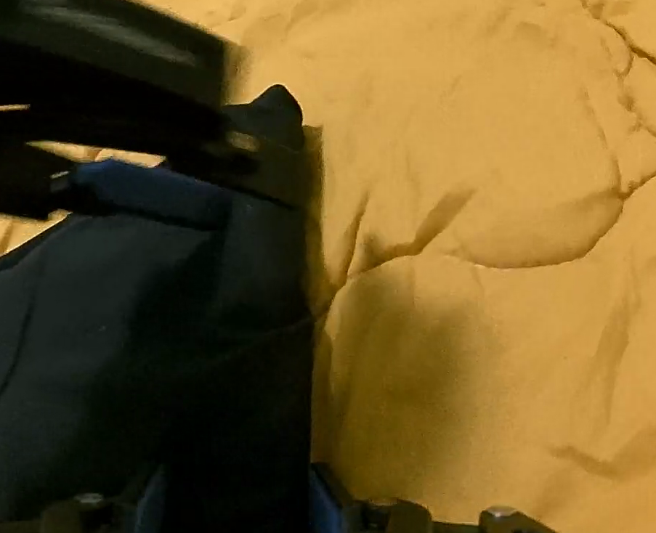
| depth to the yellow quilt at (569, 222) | 6.5 inches |
